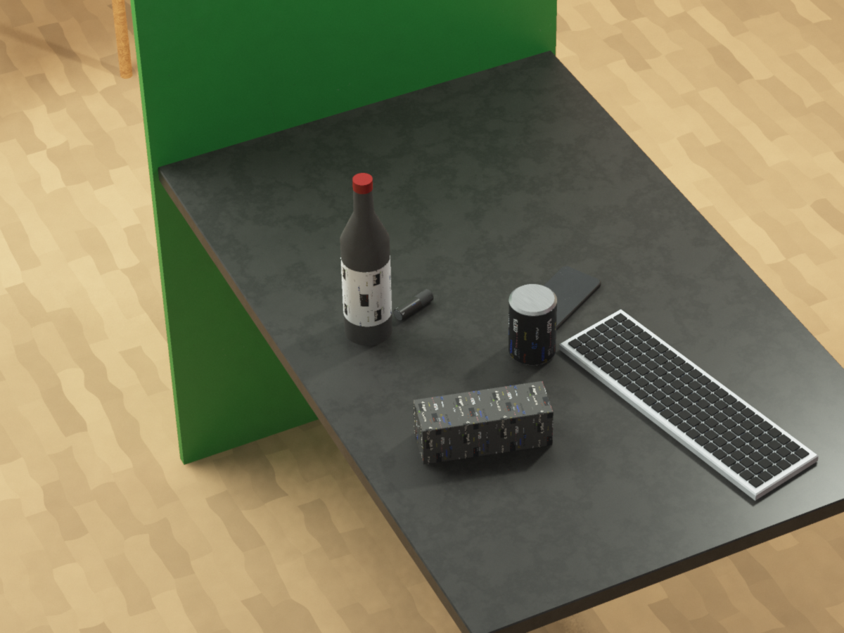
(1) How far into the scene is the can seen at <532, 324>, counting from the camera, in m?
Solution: 3.87 metres.
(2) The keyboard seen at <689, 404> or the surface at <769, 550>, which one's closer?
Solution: The keyboard seen at <689, 404>.
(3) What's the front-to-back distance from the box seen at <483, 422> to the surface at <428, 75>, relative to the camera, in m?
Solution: 0.74 metres.
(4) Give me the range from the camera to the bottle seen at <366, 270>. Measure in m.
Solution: 3.87 metres.
